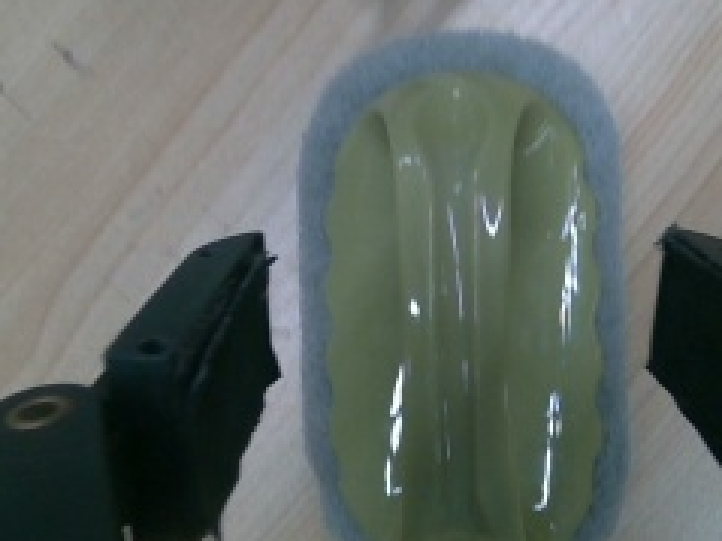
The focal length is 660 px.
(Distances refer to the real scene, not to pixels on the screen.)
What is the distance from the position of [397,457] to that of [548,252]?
5.4 cm

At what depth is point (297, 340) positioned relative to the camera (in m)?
0.188

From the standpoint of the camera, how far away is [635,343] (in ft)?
0.553

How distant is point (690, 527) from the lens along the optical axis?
6.52 inches

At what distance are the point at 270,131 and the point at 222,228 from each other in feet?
0.102

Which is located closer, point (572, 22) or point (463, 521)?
point (463, 521)

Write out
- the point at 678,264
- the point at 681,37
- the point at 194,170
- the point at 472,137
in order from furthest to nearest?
the point at 194,170
the point at 681,37
the point at 472,137
the point at 678,264

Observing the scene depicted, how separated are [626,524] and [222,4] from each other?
0.595ft

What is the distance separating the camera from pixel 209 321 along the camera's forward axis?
81 millimetres

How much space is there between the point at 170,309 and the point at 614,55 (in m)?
0.143

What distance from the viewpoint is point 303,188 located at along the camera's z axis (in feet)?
0.611

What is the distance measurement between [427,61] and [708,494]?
0.445 feet

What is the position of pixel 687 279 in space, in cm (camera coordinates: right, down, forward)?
(4.6, 0.1, 9.1)

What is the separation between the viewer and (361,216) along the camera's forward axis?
0.478 feet

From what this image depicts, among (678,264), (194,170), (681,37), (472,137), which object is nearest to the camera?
(678,264)

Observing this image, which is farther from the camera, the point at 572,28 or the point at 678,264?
the point at 572,28

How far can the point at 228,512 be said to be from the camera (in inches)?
7.44

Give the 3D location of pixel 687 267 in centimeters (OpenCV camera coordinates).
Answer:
(4.6, 0.0, 9.1)

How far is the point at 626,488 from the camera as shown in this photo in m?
0.168

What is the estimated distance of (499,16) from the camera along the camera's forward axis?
0.580 ft

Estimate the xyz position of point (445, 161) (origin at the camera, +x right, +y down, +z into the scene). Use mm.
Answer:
(18, -23, 134)

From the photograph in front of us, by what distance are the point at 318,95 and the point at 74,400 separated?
0.431 ft
